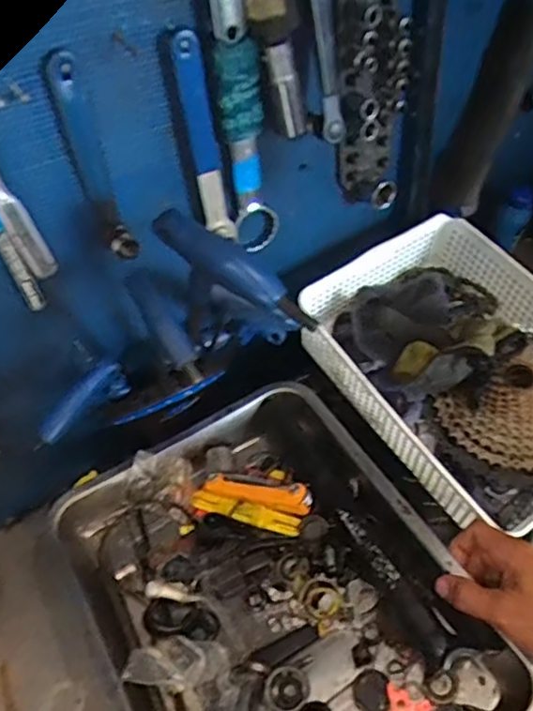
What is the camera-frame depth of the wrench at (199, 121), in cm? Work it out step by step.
Edges: (181, 29), (224, 238)
Physical size across the view ≈ 18.5 cm
Size in pixels = √((224 - 181)² + (238 - 29)²) = 213 px
Focal length ≈ 610 px
Depth = focal length × physical size / size in pixels = 610 × 18.5 / 213 = 53.0 cm
